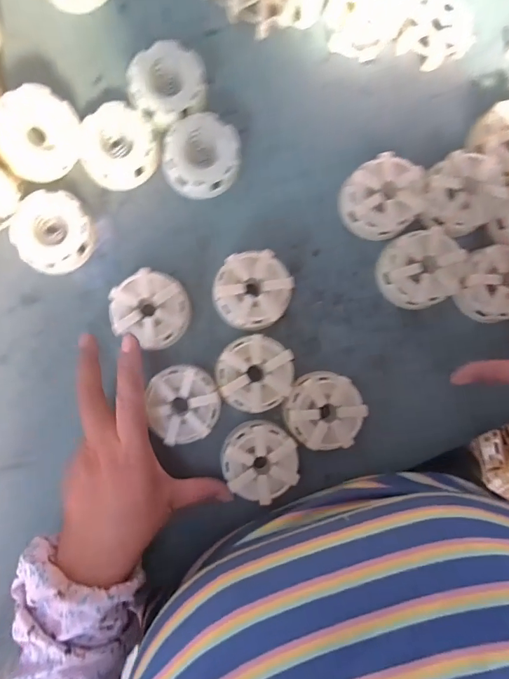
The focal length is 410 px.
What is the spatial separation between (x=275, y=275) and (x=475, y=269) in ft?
0.572

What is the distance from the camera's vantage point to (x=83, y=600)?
262 millimetres

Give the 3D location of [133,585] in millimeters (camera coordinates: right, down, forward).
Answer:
(-89, 180, 287)

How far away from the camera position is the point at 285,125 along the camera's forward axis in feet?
1.265

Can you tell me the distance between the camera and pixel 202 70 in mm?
362

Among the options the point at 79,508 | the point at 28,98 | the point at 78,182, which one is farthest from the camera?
the point at 78,182

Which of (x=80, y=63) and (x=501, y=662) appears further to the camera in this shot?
(x=80, y=63)

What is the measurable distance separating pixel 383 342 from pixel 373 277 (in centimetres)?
6.0

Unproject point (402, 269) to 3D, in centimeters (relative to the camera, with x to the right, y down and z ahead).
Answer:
(12.6, -6.0, 36.3)

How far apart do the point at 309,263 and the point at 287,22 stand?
21.2cm

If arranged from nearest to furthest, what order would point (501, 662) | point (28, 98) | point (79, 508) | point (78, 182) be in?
point (501, 662) < point (79, 508) < point (28, 98) < point (78, 182)

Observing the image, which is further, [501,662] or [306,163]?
[306,163]

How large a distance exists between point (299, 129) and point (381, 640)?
39.6 centimetres

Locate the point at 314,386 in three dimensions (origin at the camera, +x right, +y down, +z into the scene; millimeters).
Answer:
(49, 41, 346)

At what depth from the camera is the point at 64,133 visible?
1.135 feet

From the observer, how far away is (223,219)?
38.2 cm

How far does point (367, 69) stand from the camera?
393mm

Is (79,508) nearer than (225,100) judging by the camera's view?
Yes

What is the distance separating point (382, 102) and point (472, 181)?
4.42 inches

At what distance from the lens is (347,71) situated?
39.2cm

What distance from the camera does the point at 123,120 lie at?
14.04 inches

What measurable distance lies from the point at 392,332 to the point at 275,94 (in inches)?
9.57

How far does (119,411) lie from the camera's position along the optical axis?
299 millimetres
